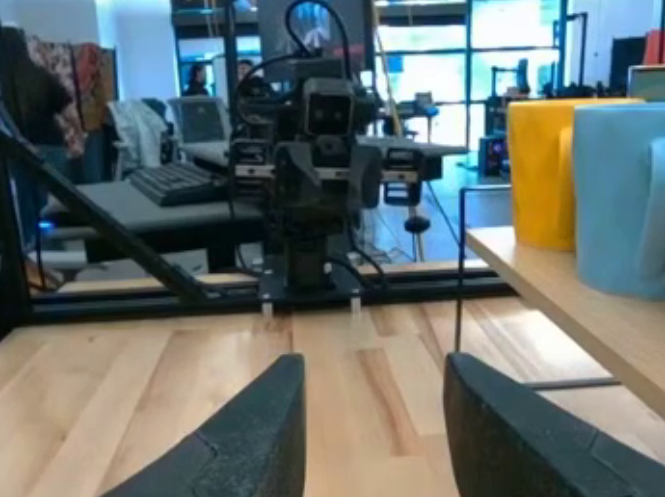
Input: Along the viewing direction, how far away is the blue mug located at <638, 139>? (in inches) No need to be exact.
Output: 12
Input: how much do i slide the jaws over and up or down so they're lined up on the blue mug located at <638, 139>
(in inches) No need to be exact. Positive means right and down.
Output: (6, 0)
